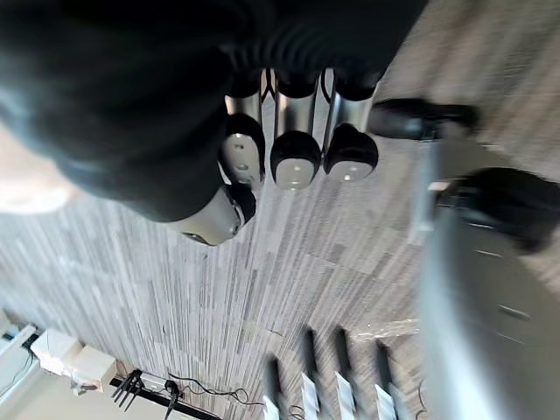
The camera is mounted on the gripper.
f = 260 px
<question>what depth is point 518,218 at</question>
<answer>0.185 m</answer>
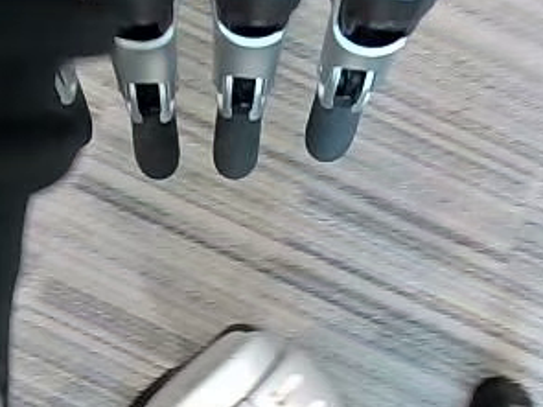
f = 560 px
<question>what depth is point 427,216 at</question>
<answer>0.645 m</answer>
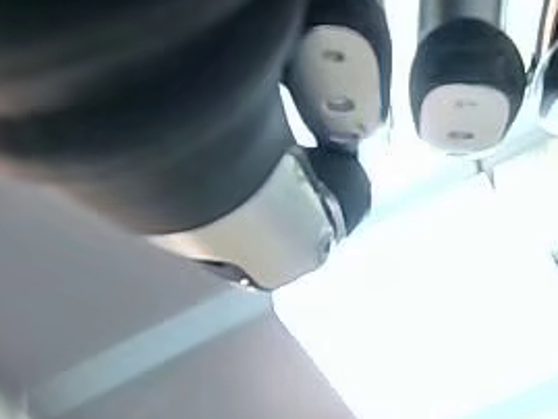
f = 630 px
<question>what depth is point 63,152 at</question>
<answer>0.077 m</answer>
